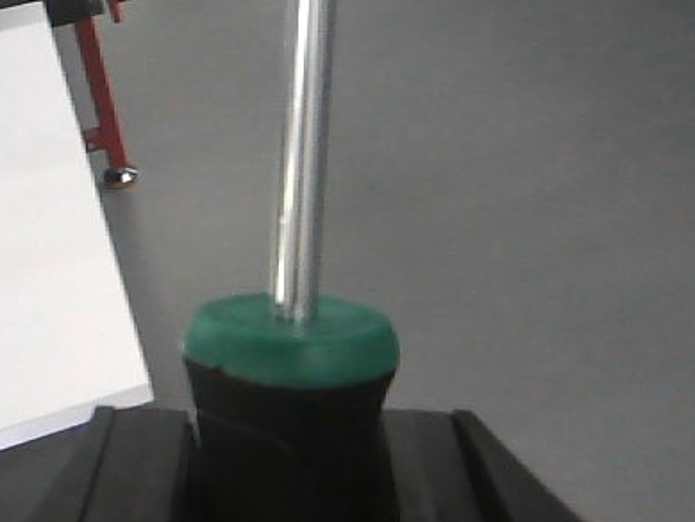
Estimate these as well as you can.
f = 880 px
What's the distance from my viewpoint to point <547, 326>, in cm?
about 167 cm
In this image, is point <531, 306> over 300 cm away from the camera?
no
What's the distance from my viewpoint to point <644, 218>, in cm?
about 188 cm
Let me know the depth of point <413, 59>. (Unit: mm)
about 2405 mm
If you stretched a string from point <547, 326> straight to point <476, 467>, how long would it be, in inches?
about 64 in
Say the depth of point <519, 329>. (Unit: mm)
about 1672 mm
